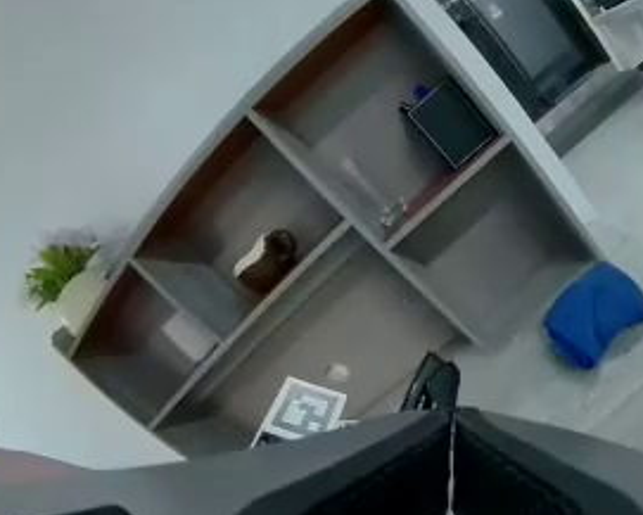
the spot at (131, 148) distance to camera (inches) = 28.3
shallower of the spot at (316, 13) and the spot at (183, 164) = spot at (316, 13)
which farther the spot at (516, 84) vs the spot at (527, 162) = spot at (516, 84)
